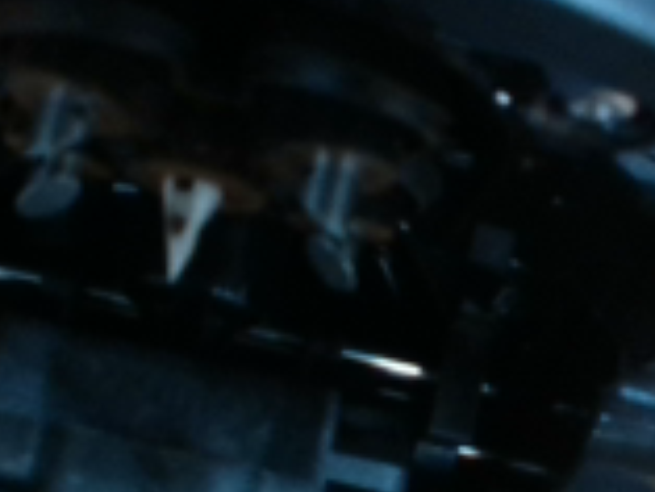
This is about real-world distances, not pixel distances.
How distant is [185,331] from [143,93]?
6.2 centimetres

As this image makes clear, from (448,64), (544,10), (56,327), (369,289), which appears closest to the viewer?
(544,10)

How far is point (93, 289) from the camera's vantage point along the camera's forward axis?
149 millimetres

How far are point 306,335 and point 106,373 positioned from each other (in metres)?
0.045

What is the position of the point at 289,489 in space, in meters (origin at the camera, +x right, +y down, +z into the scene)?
(-0.004, 0.026, 0.135)

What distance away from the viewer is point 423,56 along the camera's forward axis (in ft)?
0.263

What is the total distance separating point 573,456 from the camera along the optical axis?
0.132 meters

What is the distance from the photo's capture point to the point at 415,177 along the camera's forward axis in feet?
0.316

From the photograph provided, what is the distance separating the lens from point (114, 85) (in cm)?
8.2

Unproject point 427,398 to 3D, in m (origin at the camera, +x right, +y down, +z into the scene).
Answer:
(0.012, 0.018, 0.153)

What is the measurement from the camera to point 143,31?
80mm

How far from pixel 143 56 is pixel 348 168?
0.049 ft

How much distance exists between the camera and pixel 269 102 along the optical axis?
84 millimetres

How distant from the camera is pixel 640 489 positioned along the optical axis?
0.132 meters

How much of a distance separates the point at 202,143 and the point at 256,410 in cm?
3.1

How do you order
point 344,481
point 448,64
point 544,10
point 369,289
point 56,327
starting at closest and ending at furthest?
point 544,10 < point 448,64 < point 56,327 < point 344,481 < point 369,289

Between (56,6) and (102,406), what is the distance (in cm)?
4.1

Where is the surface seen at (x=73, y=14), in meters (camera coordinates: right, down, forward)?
(-0.016, -0.014, 0.079)

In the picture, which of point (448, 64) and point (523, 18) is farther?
point (448, 64)

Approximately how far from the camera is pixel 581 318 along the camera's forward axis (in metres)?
0.132

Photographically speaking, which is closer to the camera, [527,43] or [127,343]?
[527,43]

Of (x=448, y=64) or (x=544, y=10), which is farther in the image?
(x=448, y=64)

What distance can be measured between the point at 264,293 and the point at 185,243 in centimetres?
5.2
